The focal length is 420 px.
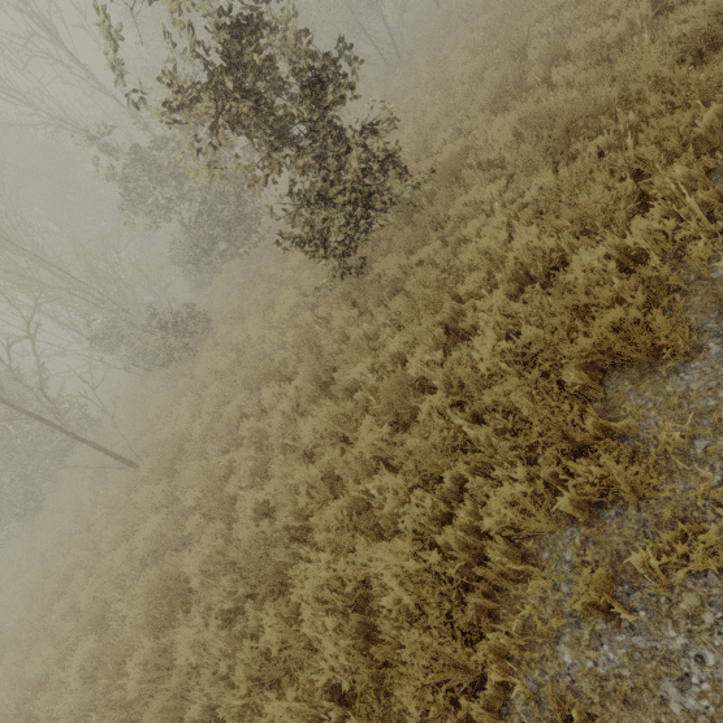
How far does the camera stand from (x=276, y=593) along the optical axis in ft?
15.9

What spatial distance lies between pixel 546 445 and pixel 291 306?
697 cm

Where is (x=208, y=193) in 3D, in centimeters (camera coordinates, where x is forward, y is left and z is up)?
(1406, 491, 541)

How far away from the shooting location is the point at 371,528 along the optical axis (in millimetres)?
4566

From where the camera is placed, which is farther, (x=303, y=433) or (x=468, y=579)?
(x=303, y=433)

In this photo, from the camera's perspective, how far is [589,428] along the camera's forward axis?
3012 millimetres

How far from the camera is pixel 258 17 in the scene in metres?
5.05

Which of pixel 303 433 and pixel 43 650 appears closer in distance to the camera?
pixel 303 433

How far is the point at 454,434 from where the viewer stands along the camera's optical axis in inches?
170

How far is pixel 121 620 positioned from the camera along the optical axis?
22.9ft

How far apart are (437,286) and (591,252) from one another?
81.3 inches

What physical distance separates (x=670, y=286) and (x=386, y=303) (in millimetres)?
4219

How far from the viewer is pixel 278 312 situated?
988 cm

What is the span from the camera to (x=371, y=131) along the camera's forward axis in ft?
22.1

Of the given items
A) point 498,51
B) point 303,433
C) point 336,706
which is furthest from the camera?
point 498,51

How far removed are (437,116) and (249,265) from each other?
27.9ft

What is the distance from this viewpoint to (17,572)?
44.8 feet

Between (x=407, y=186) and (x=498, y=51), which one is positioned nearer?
(x=407, y=186)

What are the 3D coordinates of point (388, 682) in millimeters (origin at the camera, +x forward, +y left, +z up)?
(3385, -231, -2731)

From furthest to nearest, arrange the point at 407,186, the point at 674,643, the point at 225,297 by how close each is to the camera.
the point at 225,297 > the point at 407,186 > the point at 674,643

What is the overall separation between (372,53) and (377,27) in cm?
1482

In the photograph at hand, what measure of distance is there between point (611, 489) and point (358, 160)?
5177mm

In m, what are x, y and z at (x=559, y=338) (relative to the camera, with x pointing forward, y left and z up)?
(3.89, -1.89, 0.21)
